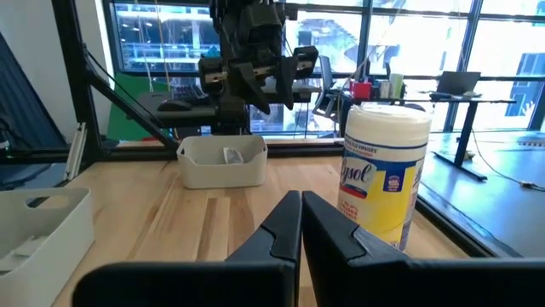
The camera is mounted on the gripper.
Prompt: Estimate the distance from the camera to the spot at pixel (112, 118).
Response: Roughly 267 cm

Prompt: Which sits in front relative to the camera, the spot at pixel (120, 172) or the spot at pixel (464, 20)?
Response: The spot at pixel (120, 172)

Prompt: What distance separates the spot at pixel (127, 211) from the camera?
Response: Roughly 51 cm

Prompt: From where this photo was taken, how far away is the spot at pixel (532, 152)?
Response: Roughly 358 cm

